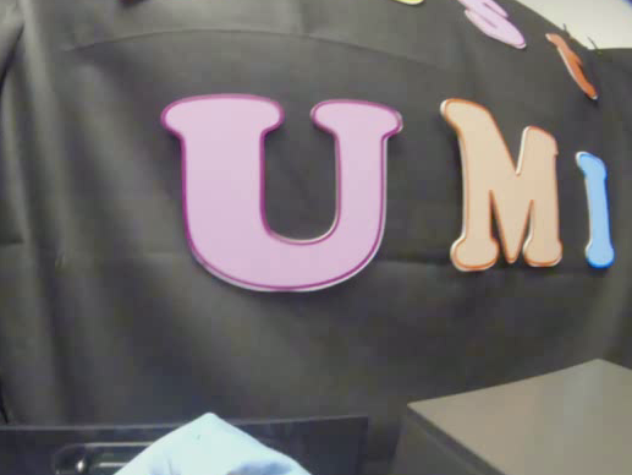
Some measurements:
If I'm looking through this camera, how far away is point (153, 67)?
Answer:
Estimated at 49 cm.
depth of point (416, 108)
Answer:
About 58 cm from the camera.
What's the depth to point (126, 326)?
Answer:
I'd say 48 cm.
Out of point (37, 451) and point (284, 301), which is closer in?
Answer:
Point (37, 451) is closer.
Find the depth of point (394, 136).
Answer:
Close to 56 cm.
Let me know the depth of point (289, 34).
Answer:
Approximately 54 cm.
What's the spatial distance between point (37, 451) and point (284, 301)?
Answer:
About 38 cm, straight-line.
